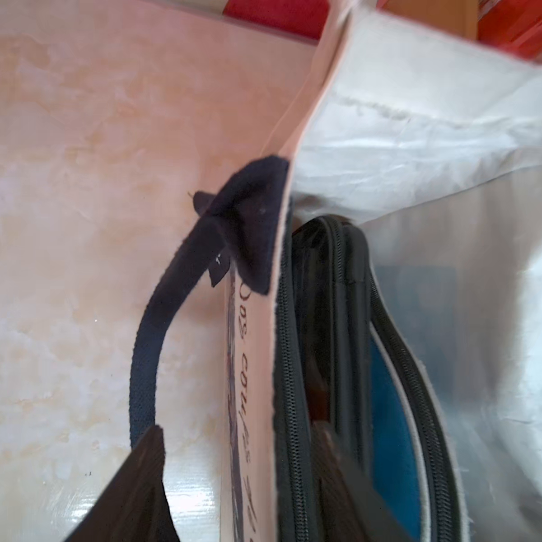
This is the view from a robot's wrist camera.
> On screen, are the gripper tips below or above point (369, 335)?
Below
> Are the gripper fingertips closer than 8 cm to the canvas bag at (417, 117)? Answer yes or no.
No
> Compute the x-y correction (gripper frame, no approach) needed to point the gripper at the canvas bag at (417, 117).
Right: 6.8 cm / up: 8.3 cm
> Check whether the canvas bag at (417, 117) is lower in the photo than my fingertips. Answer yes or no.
No
